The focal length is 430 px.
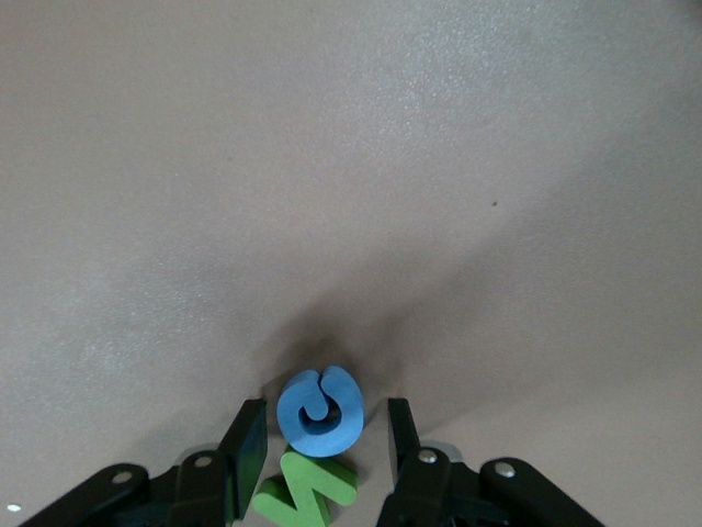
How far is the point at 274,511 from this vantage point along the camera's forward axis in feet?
0.519

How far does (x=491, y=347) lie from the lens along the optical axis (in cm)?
15.5

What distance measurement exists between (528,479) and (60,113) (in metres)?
0.184

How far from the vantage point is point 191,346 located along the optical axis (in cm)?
15.9

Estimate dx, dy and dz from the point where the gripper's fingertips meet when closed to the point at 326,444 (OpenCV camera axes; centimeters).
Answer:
(0.1, 0.5, -0.9)

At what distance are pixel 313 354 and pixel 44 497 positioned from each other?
0.128 m

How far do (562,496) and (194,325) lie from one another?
0.416ft

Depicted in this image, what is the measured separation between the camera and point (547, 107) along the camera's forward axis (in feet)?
0.461

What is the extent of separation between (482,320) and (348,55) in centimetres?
10.2

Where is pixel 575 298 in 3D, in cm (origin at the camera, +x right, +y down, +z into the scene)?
(7.9, 1.2, 15.1)

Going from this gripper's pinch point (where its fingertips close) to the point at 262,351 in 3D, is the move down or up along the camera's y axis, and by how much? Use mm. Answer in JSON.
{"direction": "up", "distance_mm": 27}

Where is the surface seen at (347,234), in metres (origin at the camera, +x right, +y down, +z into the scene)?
(-0.002, -0.011, 0.150)

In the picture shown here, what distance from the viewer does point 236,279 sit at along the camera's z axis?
0.505 feet

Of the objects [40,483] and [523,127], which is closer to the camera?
[523,127]

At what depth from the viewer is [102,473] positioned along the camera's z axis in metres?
0.106

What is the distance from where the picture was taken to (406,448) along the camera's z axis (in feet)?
0.402

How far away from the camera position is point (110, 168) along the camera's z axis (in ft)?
0.488

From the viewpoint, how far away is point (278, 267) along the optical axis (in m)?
0.153

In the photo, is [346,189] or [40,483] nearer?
[346,189]

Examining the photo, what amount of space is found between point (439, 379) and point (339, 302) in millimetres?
47

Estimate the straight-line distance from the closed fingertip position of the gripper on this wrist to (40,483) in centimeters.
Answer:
12.0

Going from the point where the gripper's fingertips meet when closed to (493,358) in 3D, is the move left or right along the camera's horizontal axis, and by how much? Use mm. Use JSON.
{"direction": "right", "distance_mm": 62}

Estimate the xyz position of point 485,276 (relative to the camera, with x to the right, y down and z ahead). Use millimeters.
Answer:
(47, 4, 151)

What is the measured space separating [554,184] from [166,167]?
135 mm
